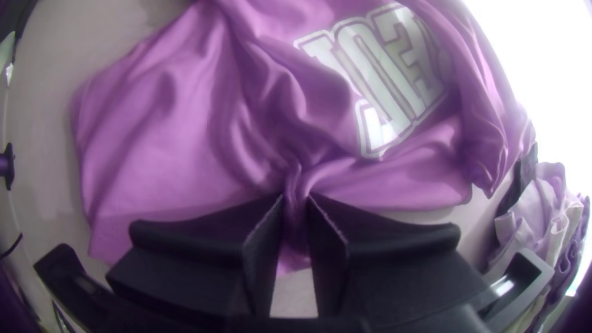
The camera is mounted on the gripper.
point (155, 95) z-depth: 3.9 inches
point (345, 60) z-depth: 4.9 inches
point (370, 53) z-depth: 5.0 inches
point (142, 117) z-depth: 3.8 inches
point (327, 139) z-depth: 4.3 inches
